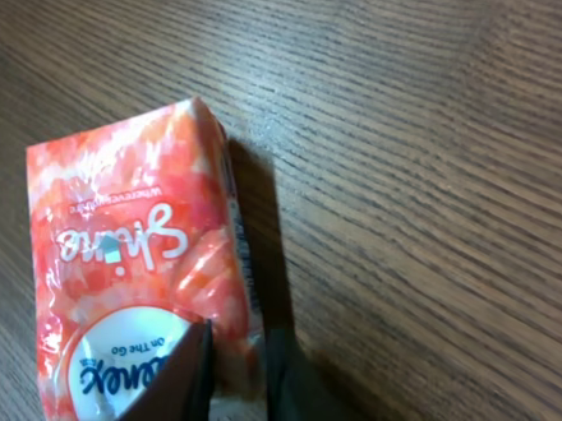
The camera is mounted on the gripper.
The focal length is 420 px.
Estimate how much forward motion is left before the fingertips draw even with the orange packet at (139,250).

Looks like 11 mm.

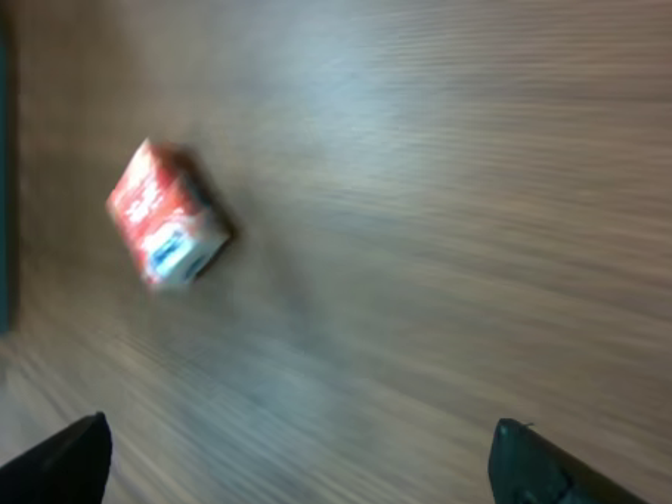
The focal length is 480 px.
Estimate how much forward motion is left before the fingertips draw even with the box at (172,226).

Looks like 178 mm.

